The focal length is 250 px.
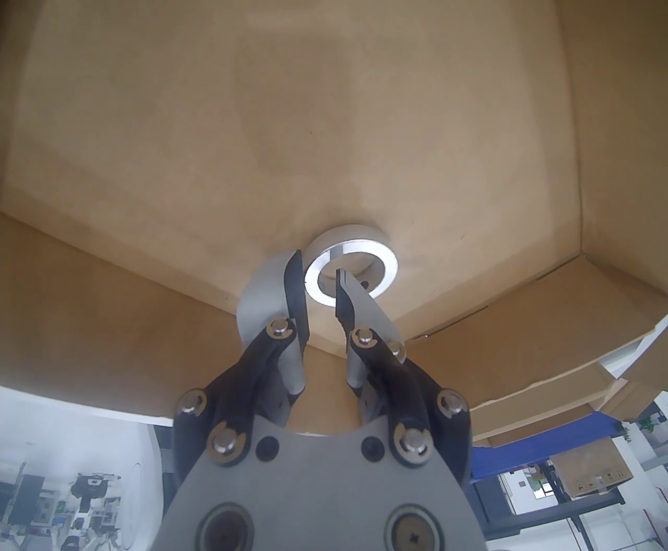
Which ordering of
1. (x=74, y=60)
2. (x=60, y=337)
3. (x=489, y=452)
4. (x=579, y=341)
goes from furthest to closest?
(x=489, y=452) > (x=579, y=341) > (x=60, y=337) > (x=74, y=60)

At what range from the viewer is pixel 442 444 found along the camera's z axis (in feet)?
0.209

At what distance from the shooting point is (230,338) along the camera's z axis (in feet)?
0.513

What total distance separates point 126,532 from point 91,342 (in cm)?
57.5

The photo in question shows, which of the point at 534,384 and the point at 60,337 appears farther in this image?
the point at 534,384

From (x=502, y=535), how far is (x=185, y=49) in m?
2.194

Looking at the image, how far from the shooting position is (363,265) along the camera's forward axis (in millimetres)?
144

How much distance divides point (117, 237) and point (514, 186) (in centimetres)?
19.6

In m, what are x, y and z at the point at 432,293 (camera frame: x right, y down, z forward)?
(0.079, 0.013, 0.179)

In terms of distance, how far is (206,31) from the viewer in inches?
2.68

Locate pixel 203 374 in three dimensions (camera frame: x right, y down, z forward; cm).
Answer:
(-6.6, 5.5, 13.7)

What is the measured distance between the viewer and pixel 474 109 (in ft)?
0.315

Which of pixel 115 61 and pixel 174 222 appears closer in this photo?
pixel 115 61

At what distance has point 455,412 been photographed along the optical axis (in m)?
0.070

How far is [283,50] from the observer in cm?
7.5

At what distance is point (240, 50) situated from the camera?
0.073 meters

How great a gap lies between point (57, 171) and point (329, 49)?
0.108m
